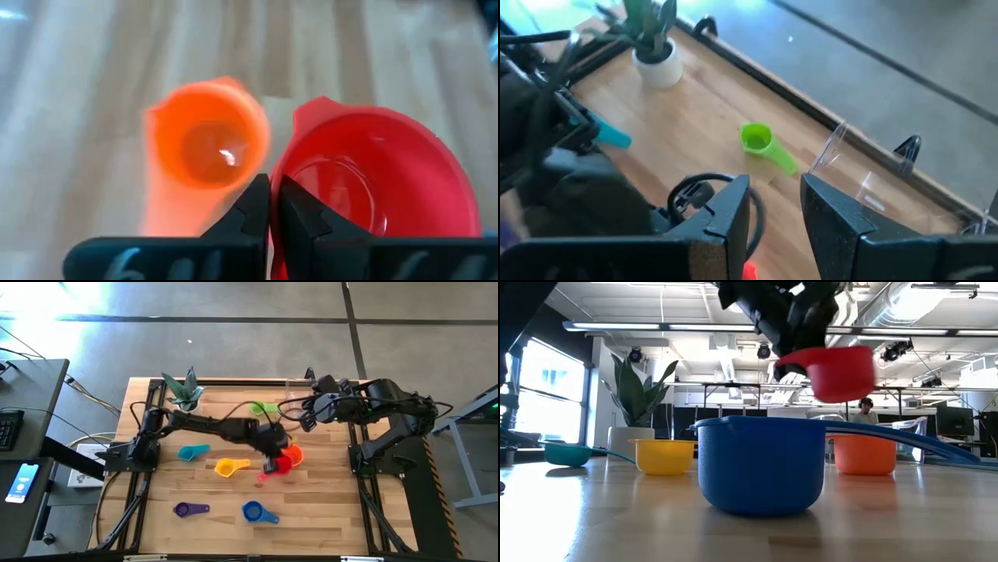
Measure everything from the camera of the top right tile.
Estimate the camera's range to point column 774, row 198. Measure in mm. 490 mm from the camera.
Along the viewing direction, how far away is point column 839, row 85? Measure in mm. The camera is 1686 mm from point column 839, row 85.
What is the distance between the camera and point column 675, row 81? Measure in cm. It's roughly 61.1 cm from the lens.
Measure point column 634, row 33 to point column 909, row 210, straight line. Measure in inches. About 25.1 in, straight-line.
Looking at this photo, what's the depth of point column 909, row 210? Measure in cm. Point column 909, row 210 sits about 48.0 cm away.
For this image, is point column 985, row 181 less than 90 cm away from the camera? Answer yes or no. No
